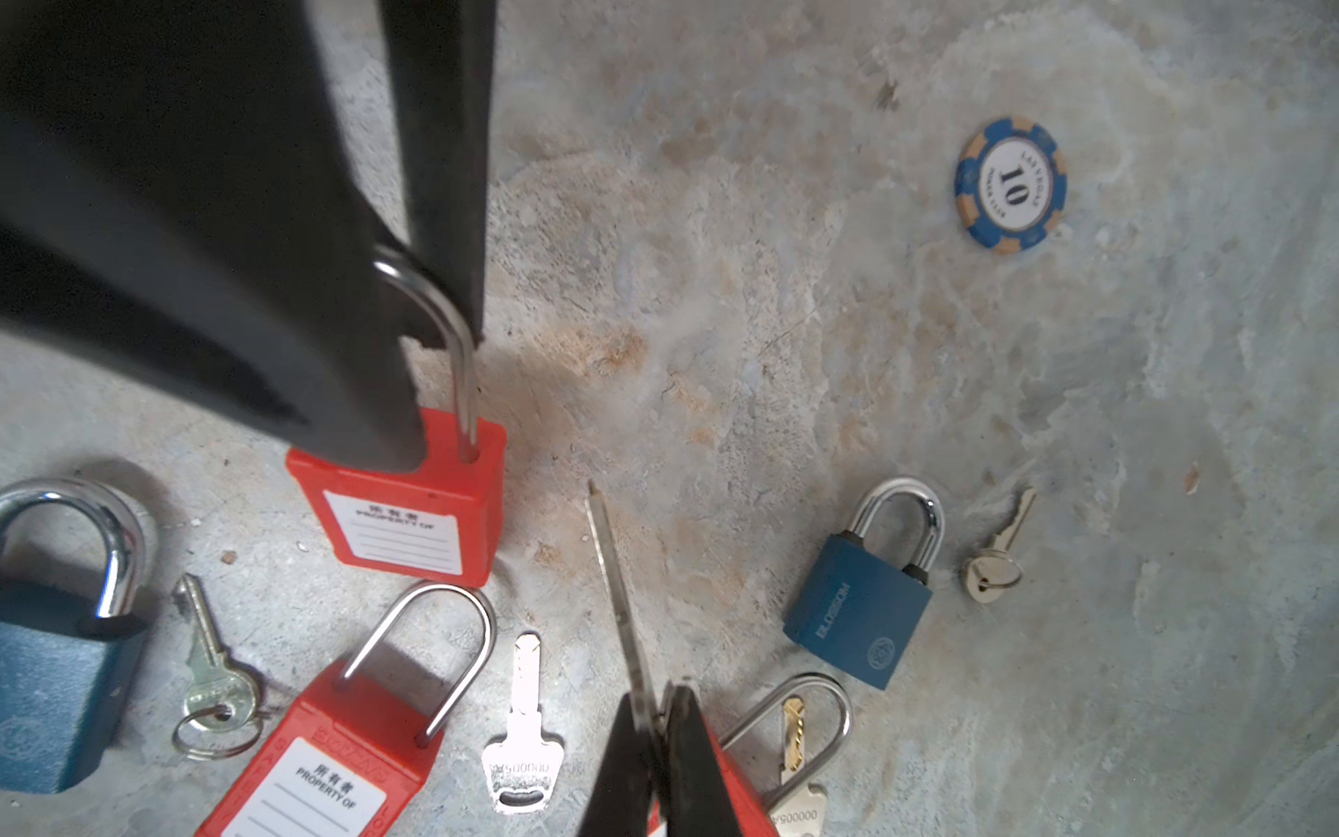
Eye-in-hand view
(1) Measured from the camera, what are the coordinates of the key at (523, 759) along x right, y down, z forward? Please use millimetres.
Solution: (-38, 91, 148)
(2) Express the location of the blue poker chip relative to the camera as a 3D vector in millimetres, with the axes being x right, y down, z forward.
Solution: (122, -83, 157)
